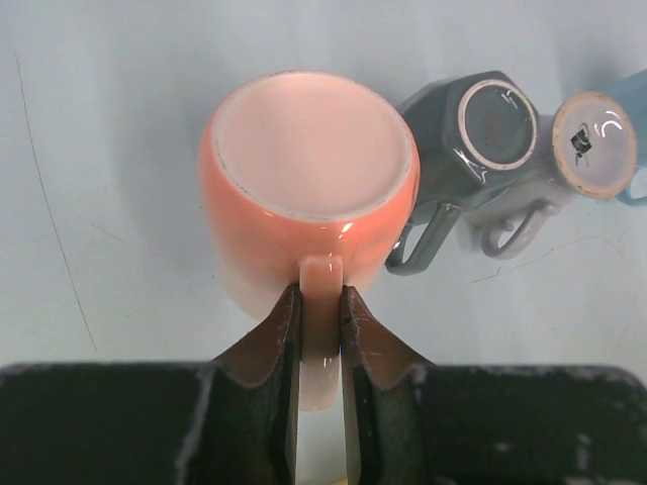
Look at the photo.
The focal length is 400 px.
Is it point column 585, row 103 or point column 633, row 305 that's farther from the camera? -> point column 633, row 305
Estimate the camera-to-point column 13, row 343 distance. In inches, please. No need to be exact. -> 9
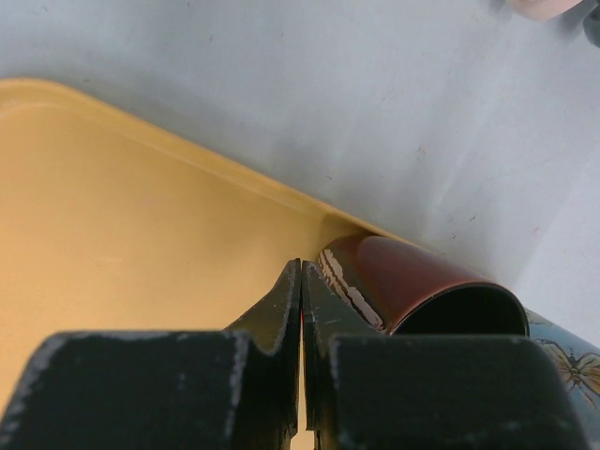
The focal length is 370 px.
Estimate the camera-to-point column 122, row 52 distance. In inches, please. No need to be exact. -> 6
